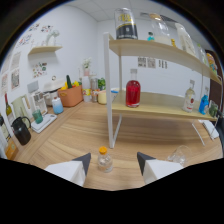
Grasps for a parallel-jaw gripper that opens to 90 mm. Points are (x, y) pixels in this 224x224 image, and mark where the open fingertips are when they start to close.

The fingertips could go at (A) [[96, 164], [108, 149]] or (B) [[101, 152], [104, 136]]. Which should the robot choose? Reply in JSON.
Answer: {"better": "A", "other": "finger_hits_object"}

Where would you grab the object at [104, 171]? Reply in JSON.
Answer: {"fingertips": [[93, 163], [115, 151]]}

